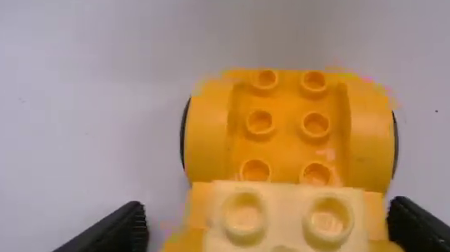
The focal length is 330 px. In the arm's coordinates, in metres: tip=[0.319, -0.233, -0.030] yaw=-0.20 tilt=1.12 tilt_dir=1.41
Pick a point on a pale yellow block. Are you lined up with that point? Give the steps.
Pale yellow block: at (282, 242)
Where the gripper would land if it went straight down: (267, 217)
Error right in the image ≈ 0.006 m
Error up in the image ≈ -0.015 m
Image right, in the arm's axes = (cos(yaw), sin(yaw)) = (cos(-0.20), sin(-0.20)) = (0.980, -0.199)
Image up, in the arm's axes = (-sin(yaw), cos(yaw)) = (0.199, 0.980)
Move = error right × image right + error up × image up = 0.006 × (0.980, -0.199) + (-0.015) × (0.199, 0.980) = (0.003, -0.016) m
Target = tip + move = (0.319, -0.233) + (0.003, -0.016) = (0.322, -0.249) m
Length of the move = √(0.003² + (-0.016)²) = 0.016 m
Lined up (within 0.02 m)? 0.016 < 0.02, so yes
